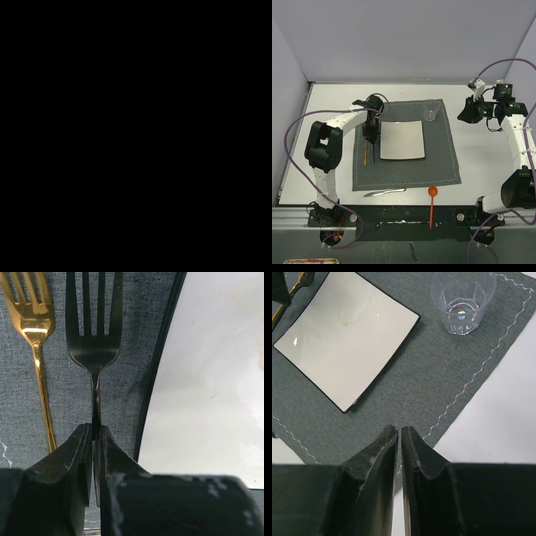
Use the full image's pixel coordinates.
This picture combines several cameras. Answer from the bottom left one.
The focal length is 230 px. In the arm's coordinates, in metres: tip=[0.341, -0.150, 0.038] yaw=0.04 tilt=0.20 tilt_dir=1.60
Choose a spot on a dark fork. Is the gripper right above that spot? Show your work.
Dark fork: pixel (92, 338)
Going straight down, the gripper lands at: (97, 405)
Offset right in the picture ≈ -0.001 m
Offset up in the picture ≈ 0.061 m
Picture right, in the arm's axes = (cos(yaw), sin(yaw)) = (cos(0.04), sin(0.04)) = (0.999, 0.040)
Picture up, in the arm's axes = (-sin(yaw), cos(yaw)) = (-0.040, 0.999)
Move = offset right · picture right + offset up · picture up = -0.001 · (0.999, 0.040) + 0.061 · (-0.040, 0.999) = (-0.003, 0.061) m
Target = tip + move = (0.341, -0.150) + (-0.003, 0.061) = (0.338, -0.089) m
Length of the move = √((-0.003)² + 0.061²) = 0.061 m
Lined up (within 0.02 m)? 0.061 ≥ 0.02, so no
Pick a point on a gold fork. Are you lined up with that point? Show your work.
Gold fork: pixel (35, 323)
Going straight down, the gripper lands at: (97, 405)
Offset right in the picture ≈ -0.033 m
Offset up in the picture ≈ 0.060 m
Picture right, in the arm's axes = (cos(yaw), sin(yaw)) = (cos(0.04), sin(0.04)) = (0.999, 0.040)
Picture up, in the arm's axes = (-sin(yaw), cos(yaw)) = (-0.040, 0.999)
Move = offset right · picture right + offset up · picture up = -0.033 · (0.999, 0.040) + 0.060 · (-0.040, 0.999) = (-0.035, 0.059) m
Target = tip + move = (0.341, -0.150) + (-0.035, 0.059) = (0.306, -0.091) m
Length of the move = √((-0.035)² + 0.059²) = 0.069 m
Lined up (within 0.02 m)? 0.069 ≥ 0.02, so no
